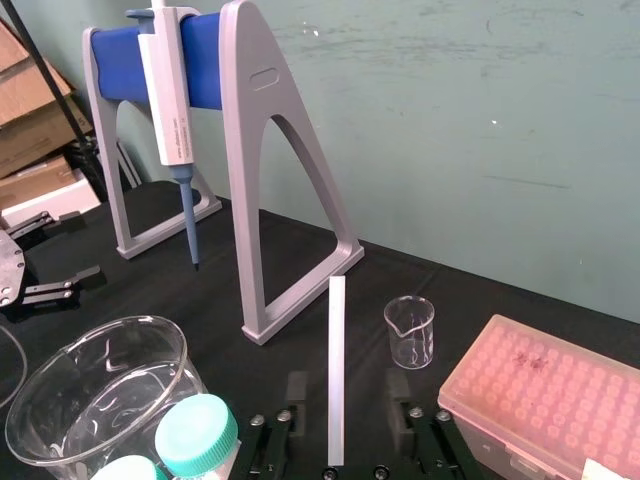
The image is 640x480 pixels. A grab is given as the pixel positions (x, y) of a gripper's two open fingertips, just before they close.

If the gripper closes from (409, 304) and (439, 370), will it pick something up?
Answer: Yes

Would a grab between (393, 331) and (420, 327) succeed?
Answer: No

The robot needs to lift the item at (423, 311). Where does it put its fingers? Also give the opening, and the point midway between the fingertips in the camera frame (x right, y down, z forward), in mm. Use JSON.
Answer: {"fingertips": [[374, 338], [448, 337]], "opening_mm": 60, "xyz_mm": [72, 76, 326]}

